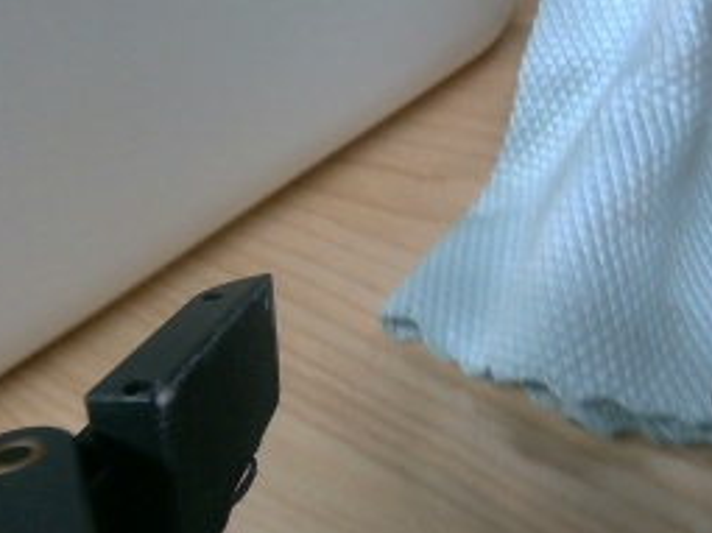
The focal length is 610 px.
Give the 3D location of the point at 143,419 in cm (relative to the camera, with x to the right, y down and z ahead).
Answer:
(-2.3, 1.7, 6.9)

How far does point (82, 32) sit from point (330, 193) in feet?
0.264

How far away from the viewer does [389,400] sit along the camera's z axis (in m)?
0.147

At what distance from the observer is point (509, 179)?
16.8 centimetres

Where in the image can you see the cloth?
(671, 216)

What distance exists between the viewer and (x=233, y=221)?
206mm

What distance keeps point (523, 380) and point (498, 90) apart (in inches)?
4.40

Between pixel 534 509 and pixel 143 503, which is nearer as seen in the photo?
pixel 143 503

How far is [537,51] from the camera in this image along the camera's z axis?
6.36 inches

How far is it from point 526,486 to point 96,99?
0.134 metres

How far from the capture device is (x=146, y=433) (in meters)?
0.069

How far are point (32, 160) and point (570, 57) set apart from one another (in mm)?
137

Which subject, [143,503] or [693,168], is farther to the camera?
[693,168]

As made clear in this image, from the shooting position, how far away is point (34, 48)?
0.144 metres

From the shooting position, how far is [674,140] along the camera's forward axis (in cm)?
12.5

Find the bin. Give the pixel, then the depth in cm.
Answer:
[127, 132], 16.3 cm

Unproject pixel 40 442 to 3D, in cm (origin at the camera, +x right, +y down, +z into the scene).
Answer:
(-3.3, 1.9, 6.9)

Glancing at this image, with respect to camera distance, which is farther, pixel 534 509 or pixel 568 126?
pixel 568 126

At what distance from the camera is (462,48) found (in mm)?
198
